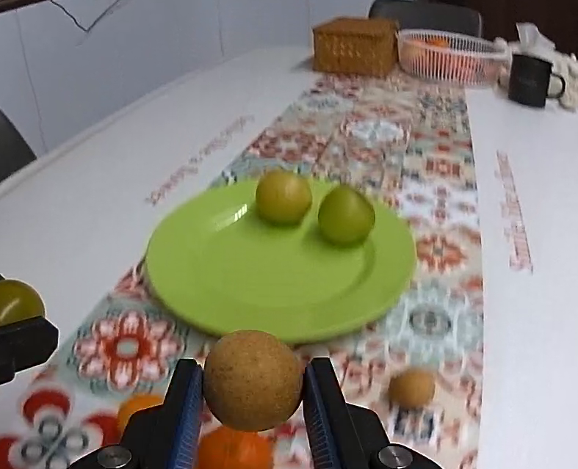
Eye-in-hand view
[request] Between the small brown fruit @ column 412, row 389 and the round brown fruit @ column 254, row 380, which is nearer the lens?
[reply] The round brown fruit
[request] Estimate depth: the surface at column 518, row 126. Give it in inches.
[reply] Approx. 26.9 in
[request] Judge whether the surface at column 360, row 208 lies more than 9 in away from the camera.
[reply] Yes
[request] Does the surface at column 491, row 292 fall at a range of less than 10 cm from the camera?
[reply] No
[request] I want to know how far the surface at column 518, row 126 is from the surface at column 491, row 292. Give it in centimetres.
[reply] Approx. 46.4 cm
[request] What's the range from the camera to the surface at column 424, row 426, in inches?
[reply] Approx. 9.8 in
